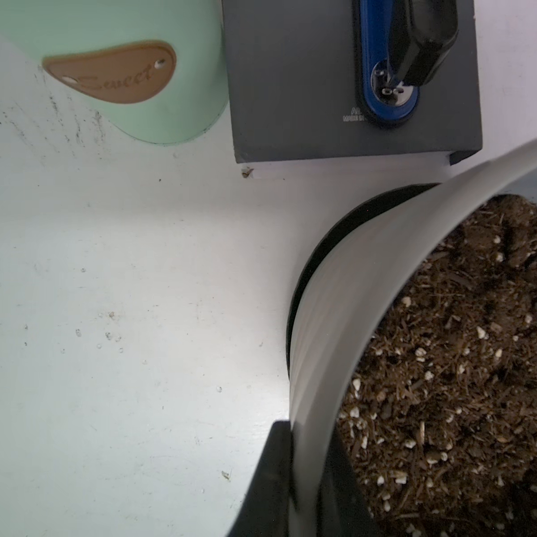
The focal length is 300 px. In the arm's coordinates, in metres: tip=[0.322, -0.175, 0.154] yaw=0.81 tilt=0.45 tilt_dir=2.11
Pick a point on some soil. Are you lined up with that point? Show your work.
Soil: pixel (495, 416)
Spot straight below the gripper: (307, 435)
Gap right in the picture ≈ 0.099 m
Gap up in the picture ≈ -0.022 m, after correcting for the viewing angle (in raw pixels, the point is above the landing spot)
Picture right, in the arm's axes = (cos(yaw), sin(yaw)) = (cos(0.81), sin(0.81)) = (0.689, 0.724)
Picture up, in the arm's axes = (-sin(yaw), cos(yaw)) = (-0.724, 0.689)
Move = gap right × picture right + gap up × picture up = 0.099 × (0.689, 0.724) + (-0.022) × (-0.724, 0.689) = (0.084, 0.057) m
Target = tip + move = (0.322, -0.175) + (0.084, 0.057) = (0.406, -0.118) m
Distance to move = √(0.084² + 0.057²) = 0.102 m
Lined up (within 0.02 m)? 0.102 ≥ 0.02, so no
